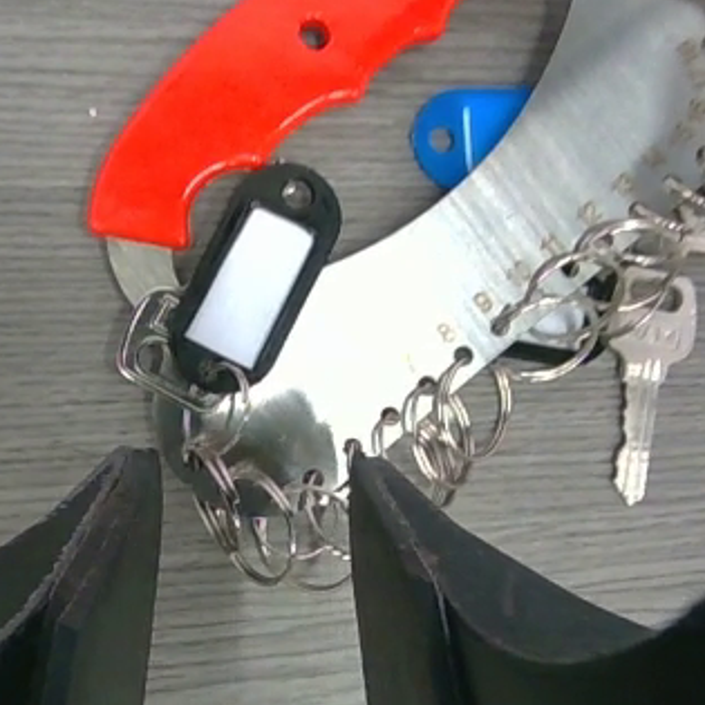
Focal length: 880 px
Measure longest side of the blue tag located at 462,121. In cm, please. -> 2.4 cm
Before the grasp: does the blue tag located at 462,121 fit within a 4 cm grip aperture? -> yes
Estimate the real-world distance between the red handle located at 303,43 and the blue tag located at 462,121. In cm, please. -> 3.9 cm
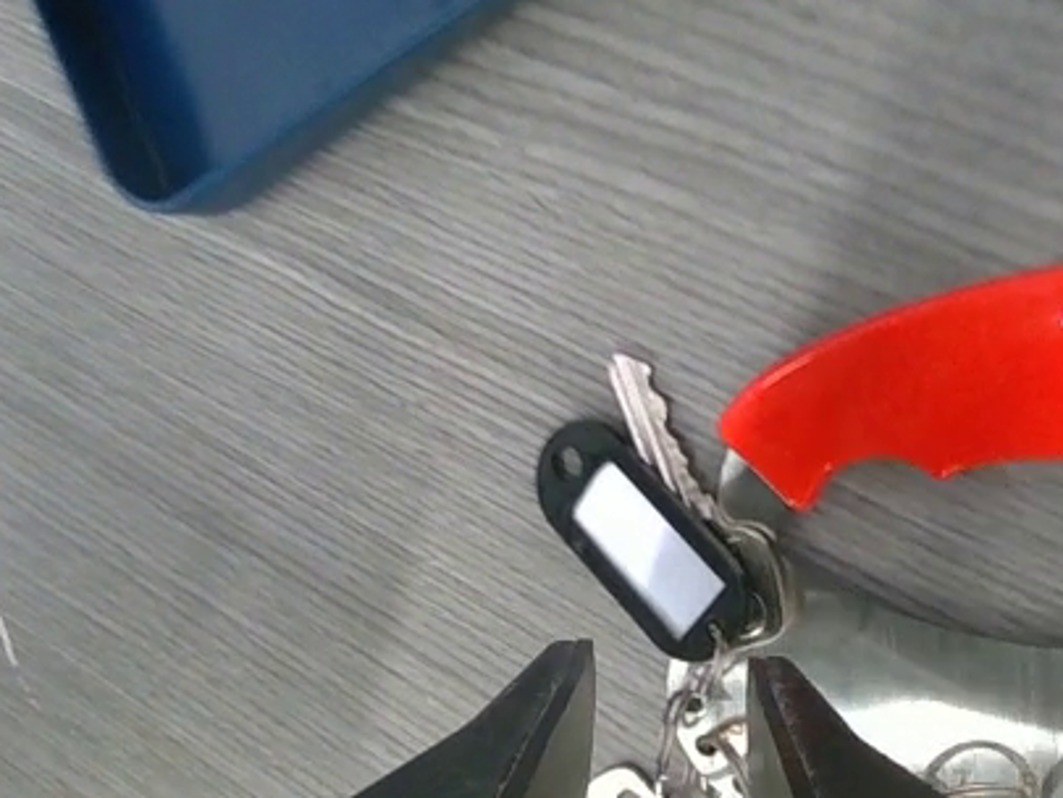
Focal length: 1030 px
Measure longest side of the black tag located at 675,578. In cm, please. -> 4.7 cm
